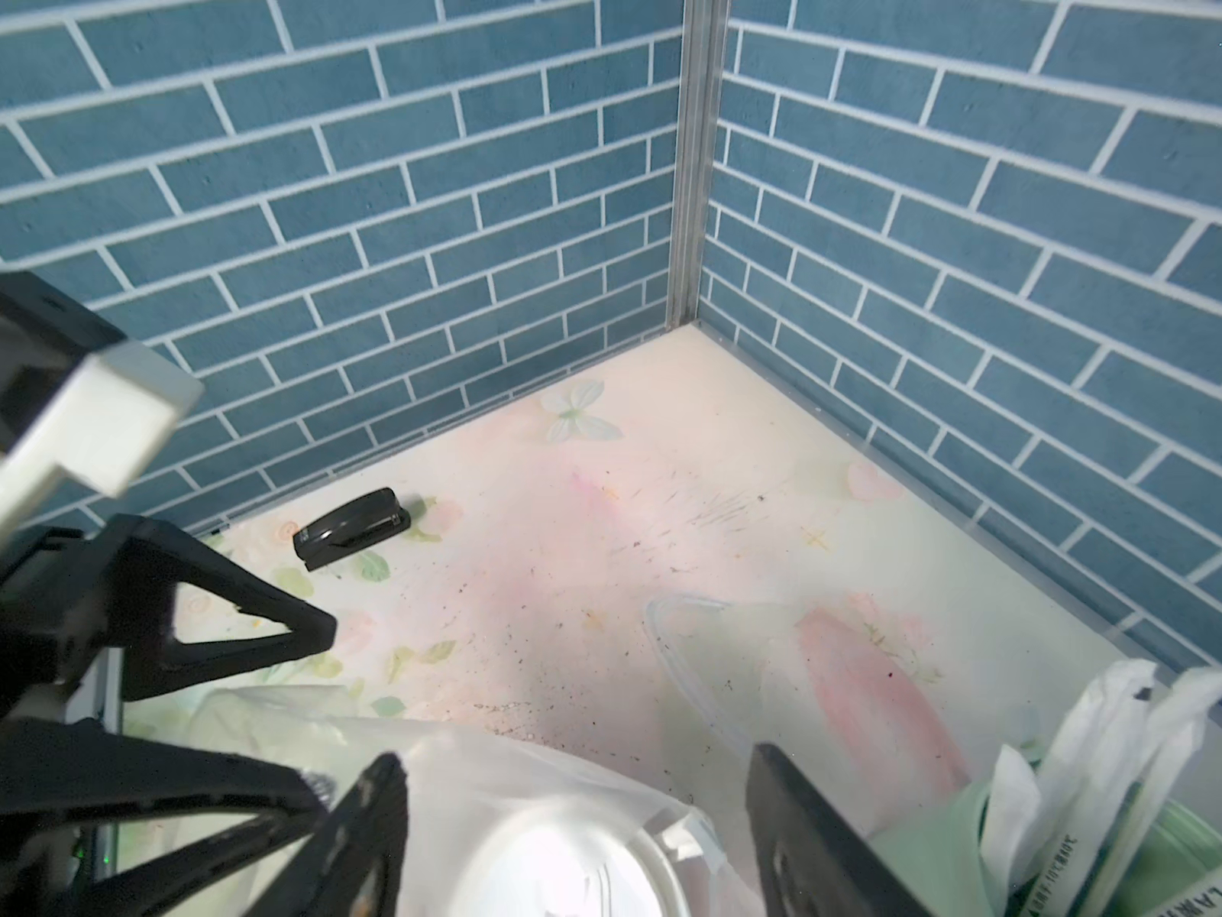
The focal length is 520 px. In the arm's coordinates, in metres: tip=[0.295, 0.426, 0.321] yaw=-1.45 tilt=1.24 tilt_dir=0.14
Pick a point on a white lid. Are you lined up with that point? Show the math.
White lid: at (560, 864)
Where the gripper would land if lowered straight down: (586, 884)
Gap right in the picture ≈ -0.008 m
Gap up in the picture ≈ 0.005 m
Picture right, in the arm's axes = (cos(yaw), sin(yaw)) = (cos(-1.45), sin(-1.45)) = (0.121, -0.993)
Picture up, in the arm's axes = (-sin(yaw), cos(yaw)) = (0.993, 0.121)
Move = gap right · picture right + gap up · picture up = -0.008 · (0.121, -0.993) + 0.005 · (0.993, 0.121) = (0.004, 0.009) m
Target = tip + move = (0.295, 0.426) + (0.004, 0.009) = (0.299, 0.435) m
Length of the move = √(0.004² + 0.009²) = 0.010 m
Lined up (within 0.02 m)? 0.010 < 0.02, so yes
